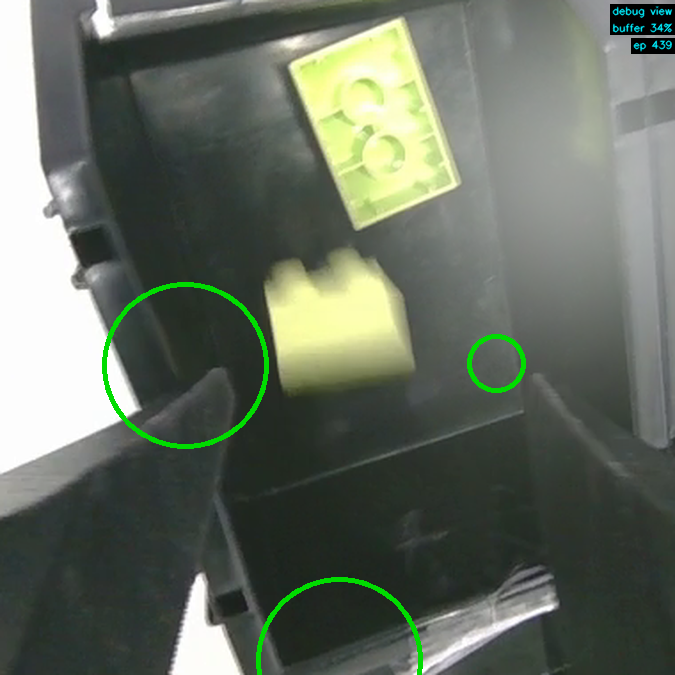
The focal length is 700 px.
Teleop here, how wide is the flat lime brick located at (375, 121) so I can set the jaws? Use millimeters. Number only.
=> 33
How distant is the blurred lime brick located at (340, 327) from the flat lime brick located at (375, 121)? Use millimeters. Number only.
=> 57
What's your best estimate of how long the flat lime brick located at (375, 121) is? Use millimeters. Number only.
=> 47
